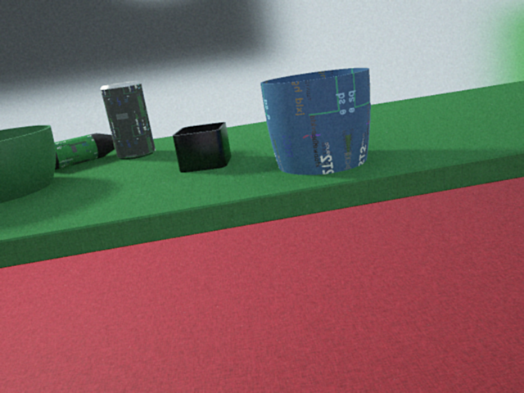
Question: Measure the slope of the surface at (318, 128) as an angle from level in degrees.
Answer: about 85°

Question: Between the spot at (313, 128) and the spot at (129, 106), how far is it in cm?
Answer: about 36.3 cm

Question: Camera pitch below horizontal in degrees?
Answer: about 18°

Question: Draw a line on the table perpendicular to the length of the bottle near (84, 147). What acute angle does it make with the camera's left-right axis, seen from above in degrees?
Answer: about 51°

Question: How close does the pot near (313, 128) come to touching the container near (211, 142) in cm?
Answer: about 7.1 cm

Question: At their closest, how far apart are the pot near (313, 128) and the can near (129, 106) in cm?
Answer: about 26.6 cm

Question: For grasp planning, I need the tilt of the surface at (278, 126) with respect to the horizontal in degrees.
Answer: about 85°

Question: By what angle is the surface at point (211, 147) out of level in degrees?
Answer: about 90°

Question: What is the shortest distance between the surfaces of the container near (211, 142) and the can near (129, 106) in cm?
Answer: about 11.6 cm

